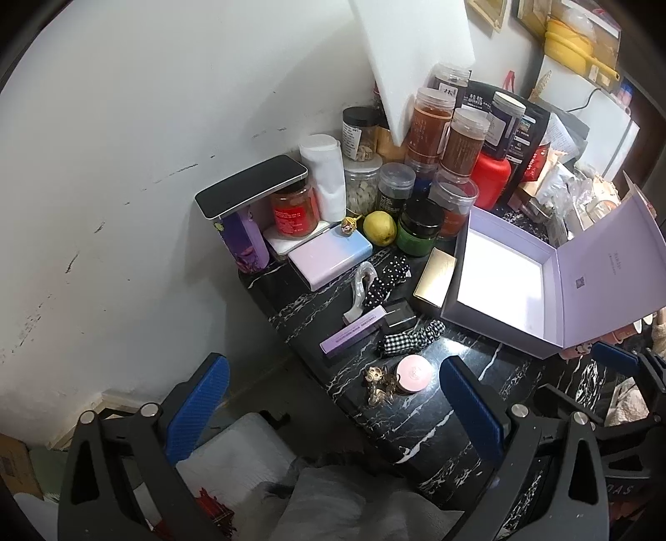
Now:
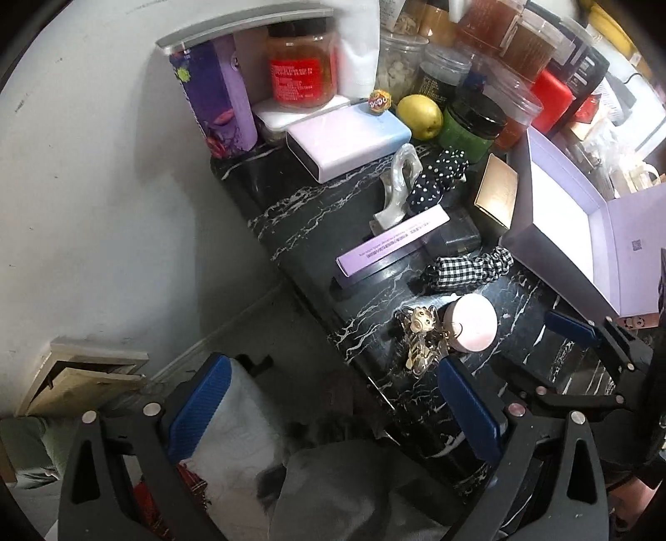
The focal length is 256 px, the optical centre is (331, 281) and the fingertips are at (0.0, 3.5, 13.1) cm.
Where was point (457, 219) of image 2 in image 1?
[396, 310]
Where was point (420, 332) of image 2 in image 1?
[372, 381]
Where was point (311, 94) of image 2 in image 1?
[301, 228]
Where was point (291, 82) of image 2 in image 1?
[287, 222]
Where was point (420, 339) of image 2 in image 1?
[373, 385]
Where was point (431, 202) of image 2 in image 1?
[381, 299]
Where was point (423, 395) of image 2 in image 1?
[383, 421]
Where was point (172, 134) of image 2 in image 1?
[209, 253]
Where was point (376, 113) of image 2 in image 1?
[347, 234]
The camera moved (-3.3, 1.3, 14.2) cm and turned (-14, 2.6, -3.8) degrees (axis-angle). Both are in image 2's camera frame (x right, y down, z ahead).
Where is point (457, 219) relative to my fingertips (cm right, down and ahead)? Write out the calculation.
Same point in image 1: (396, 310)
Lens distortion: too large to triangulate
Depth by eye ≈ 19.8 cm
Right of the camera ≈ 10.9 cm
Down from the camera ≈ -5.4 cm
Offset = (right, down, depth) - fingertips = (10.9, -5.4, 19.8) - (0.0, 3.5, 13.1) = (10.9, -8.9, 6.7) cm
If I closed now, would that point be between the fingertips? no
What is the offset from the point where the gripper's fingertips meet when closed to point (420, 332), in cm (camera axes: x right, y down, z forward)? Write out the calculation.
Same point in image 1: (372, 381)
Lens distortion: small
With the camera's turn undone = (372, 381) rotated by (14, -2.6, 3.8) degrees = (354, 316)
Parallax in x = 354 - 420 = -66 px
Pixels from centre = 354 - 331 = 23 px
Depth = (focal length * move right - pixels from centre * move ahead) / parallax = (256 * (-3.3) - 23 * 14.2) / (-66) = (-844.8 - 326.6) / (-66) = -1171.4 / (-66) = 17.7 cm
Right of the camera ≈ 6.5 cm
Down from the camera ≈ 3.8 cm
Offset = (right, down, depth) - fingertips = (6.5, 3.8, 17.7) - (0.0, 3.5, 13.1) = (6.5, 0.3, 4.6) cm
If I closed now, would that point be between the fingertips? no
